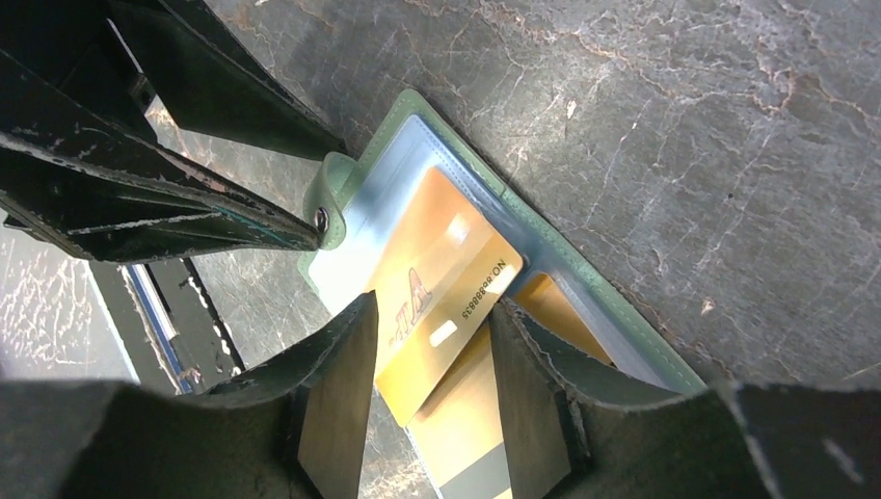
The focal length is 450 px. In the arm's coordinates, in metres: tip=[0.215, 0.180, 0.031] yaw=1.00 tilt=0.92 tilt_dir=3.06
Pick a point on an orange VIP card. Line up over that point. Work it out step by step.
Orange VIP card: at (451, 264)
Where the gripper would land: (445, 297)
Gap right in the picture ≈ 0.001 m
Gap up in the picture ≈ 0.011 m
Picture right, in the arm's axes = (cos(yaw), sin(yaw)) = (cos(1.00), sin(1.00)) = (0.540, 0.841)
Picture up, in the arm's axes = (-sin(yaw), cos(yaw)) = (-0.841, 0.540)
Move = gap right × picture right + gap up × picture up = 0.001 × (0.540, 0.841) + 0.011 × (-0.841, 0.540) = (-0.009, 0.007) m
Goal = tip + move = (0.215, 0.180) + (-0.009, 0.007) = (0.206, 0.187) m
Length of the move = √((-0.009)² + 0.007²) = 0.011 m
Already lined up (within 0.02 m)? 0.011 < 0.02, so yes
